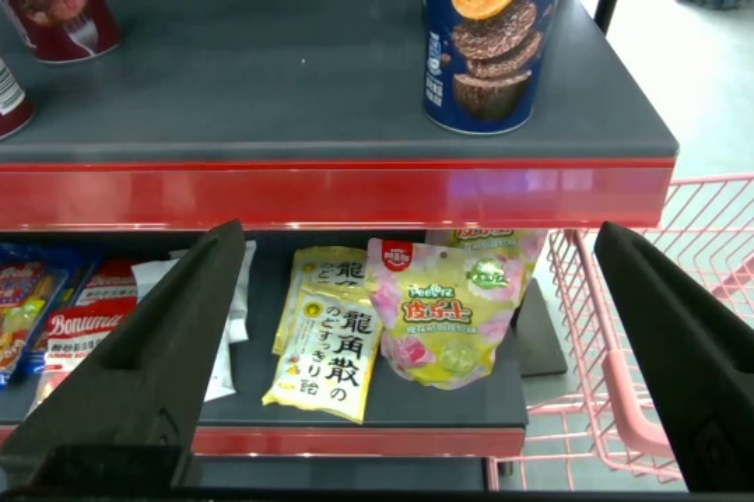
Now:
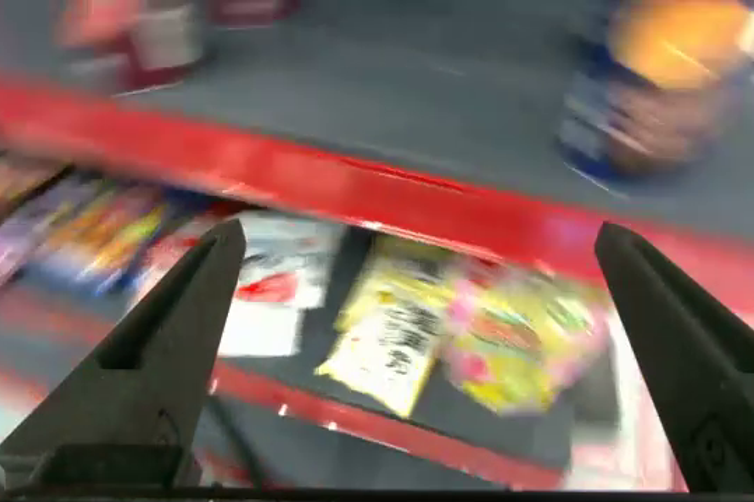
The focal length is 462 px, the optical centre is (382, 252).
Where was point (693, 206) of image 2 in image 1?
[555, 135]
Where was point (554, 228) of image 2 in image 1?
[445, 184]
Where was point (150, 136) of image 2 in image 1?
[5, 188]
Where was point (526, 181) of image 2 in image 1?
[408, 145]
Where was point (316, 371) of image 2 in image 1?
[264, 401]
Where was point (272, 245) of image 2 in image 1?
hidden
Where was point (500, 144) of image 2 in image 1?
[376, 119]
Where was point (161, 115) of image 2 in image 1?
[13, 162]
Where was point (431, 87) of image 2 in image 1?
[299, 81]
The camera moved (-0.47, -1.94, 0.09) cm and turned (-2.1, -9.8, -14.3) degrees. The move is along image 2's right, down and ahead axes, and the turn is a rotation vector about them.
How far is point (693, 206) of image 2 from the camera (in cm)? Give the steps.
Same point in image 1: (555, 135)
Lens distortion: small
Corrected for the turn = (555, 135) rotated by (2.1, 9.8, 14.3) degrees = (683, 167)
Disparity in y = 167 − 206 = -39 px
Pixels from centre = 167 − 252 = -85 px
Depth = (focal length × move down − pixels from centre × move ahead) ÷ disparity = (462 × (-1.94) − (-85) × 0.09) ÷ (-39) = (-896.28 − (-7.65)) ÷ (-39) = -888.63 ÷ (-39) = 22.8 cm
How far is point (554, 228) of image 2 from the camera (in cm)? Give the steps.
Same point in image 1: (445, 184)
Lens distortion: small
Corrected for the turn = (445, 184) rotated by (2.1, 9.8, 14.3) degrees = (546, 192)
Disparity in y = 192 − 228 = -36 px
Pixels from centre = 192 − 252 = -60 px
Depth = (focal length × move down − pixels from centre × move ahead) ÷ disparity = (462 × (-1.94) − (-60) × 0.09) ÷ (-36) = (-896.28 − (-5.4)) ÷ (-36) = -890.88 ÷ (-36) = 24.7 cm
